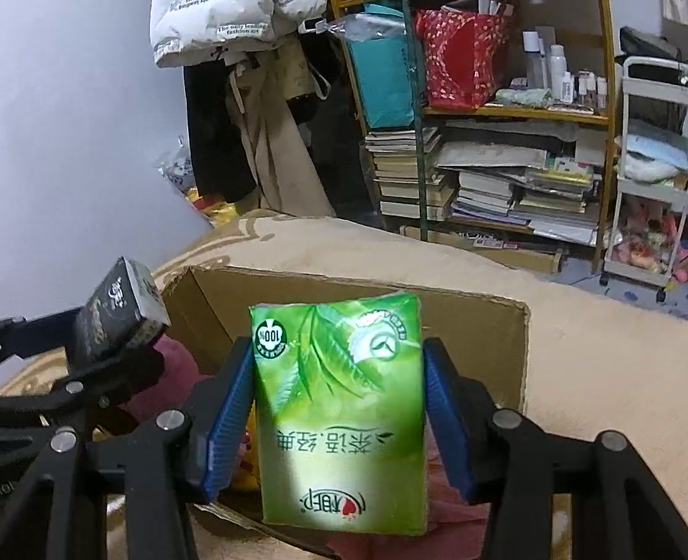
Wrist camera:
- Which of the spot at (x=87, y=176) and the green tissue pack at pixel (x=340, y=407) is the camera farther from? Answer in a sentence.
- My answer is the spot at (x=87, y=176).
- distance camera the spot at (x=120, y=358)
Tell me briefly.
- 0.136 meters.
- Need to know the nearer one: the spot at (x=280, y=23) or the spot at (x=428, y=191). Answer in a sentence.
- That would be the spot at (x=280, y=23).
